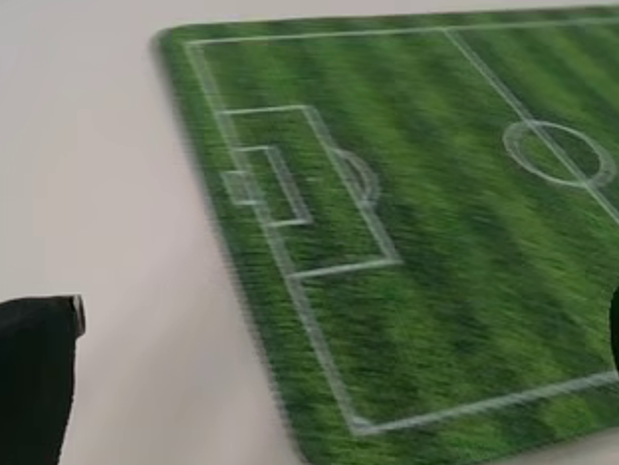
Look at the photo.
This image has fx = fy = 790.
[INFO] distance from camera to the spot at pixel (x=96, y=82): 26.8 centimeters.
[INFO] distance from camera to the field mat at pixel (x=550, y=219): 23.3 centimeters.
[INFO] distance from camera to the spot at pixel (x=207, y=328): 18.9 centimeters.
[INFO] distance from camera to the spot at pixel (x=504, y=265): 21.5 centimeters.
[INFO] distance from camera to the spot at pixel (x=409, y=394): 17.8 centimeters.
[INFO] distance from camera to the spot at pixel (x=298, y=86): 27.7 centimeters.
